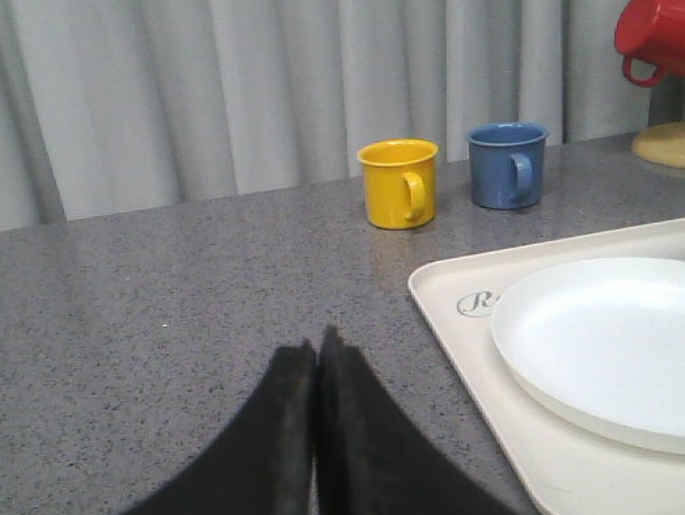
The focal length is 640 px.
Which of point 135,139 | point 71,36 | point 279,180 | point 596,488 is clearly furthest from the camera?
point 279,180

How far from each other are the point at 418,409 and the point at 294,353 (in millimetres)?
281

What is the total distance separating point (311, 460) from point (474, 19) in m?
0.72

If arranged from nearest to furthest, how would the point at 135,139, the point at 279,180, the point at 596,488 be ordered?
1. the point at 596,488
2. the point at 135,139
3. the point at 279,180

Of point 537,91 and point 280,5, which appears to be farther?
point 537,91

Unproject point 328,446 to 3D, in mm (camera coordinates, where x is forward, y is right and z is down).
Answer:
(97, -2, 28)

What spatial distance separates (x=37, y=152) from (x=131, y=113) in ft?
0.40

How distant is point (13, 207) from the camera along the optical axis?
28.44 inches

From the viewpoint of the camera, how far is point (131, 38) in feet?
2.21

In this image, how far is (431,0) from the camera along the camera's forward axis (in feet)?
2.40

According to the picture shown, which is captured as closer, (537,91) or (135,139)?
(135,139)

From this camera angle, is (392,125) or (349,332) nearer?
(349,332)

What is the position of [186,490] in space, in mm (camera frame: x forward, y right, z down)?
(67, -16, 24)

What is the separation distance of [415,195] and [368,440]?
0.52 metres

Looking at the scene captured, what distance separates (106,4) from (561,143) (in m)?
0.56

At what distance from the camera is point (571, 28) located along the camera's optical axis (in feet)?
2.56

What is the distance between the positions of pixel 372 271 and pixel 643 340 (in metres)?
0.21

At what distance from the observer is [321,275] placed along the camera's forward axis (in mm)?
550

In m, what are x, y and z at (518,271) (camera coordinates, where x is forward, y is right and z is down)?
(0.516, 0.139, 0.011)

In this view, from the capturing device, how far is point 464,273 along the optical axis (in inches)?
20.54

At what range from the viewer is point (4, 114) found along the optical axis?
68.6 cm

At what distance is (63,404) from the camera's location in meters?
0.42

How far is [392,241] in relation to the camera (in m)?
0.60
